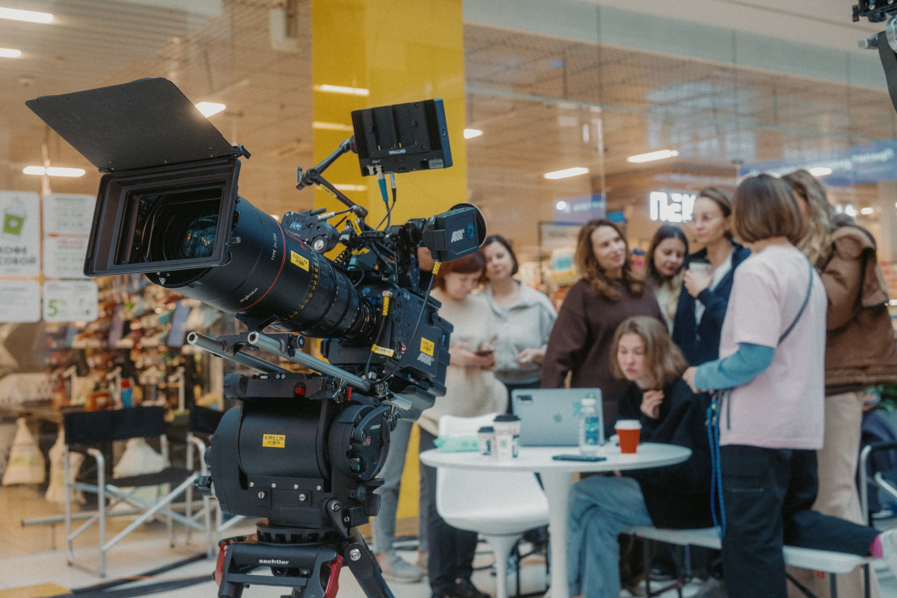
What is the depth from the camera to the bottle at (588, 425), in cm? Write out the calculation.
Edge pixels: (589, 395), (590, 456)
Physical size across the view ~ 19.9 cm
Apparent size = sqrt((590 - 589)**2 + (456 - 395)**2) = 61 px
Focal length ~ 990 px
Depth = focal length * physical size / apparent size = 990 * 19.9 / 61 = 323.0 cm
